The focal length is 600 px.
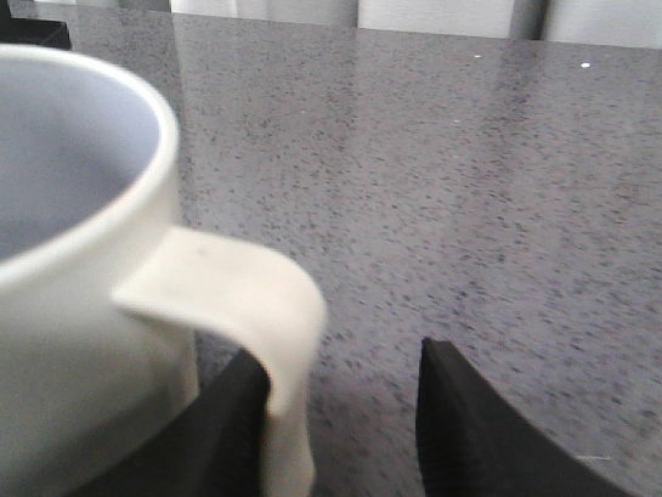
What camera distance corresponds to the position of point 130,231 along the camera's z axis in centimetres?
8.1

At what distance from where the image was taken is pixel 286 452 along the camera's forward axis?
0.113 m

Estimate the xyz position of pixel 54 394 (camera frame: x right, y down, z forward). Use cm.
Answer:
(-3.6, 1.9, 8.0)

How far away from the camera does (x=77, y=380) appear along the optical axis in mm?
81

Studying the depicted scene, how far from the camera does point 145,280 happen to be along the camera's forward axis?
0.083 m

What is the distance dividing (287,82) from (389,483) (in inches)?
9.95

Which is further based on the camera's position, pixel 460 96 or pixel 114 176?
pixel 460 96

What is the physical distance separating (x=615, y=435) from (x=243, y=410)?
0.130 m

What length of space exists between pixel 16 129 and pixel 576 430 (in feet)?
0.533

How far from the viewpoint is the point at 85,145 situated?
127 millimetres

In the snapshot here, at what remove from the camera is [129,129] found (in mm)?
120

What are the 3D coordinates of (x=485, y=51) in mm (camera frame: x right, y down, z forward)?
(103, -131, 397)

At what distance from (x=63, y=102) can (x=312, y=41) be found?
0.990 ft

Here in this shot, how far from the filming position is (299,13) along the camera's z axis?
0.446m

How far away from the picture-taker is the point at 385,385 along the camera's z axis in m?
0.182

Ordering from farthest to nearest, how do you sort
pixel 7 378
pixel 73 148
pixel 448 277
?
pixel 448 277, pixel 73 148, pixel 7 378

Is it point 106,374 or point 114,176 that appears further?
point 114,176

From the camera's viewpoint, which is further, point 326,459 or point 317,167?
point 317,167

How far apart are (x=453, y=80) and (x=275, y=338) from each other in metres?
0.308

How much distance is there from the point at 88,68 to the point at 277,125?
19.3cm

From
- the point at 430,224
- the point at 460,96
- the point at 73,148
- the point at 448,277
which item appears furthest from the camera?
the point at 460,96

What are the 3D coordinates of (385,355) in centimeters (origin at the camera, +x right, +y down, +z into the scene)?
(1.8, 3.4, 19.2)

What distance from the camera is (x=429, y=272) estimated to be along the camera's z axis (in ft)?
0.733
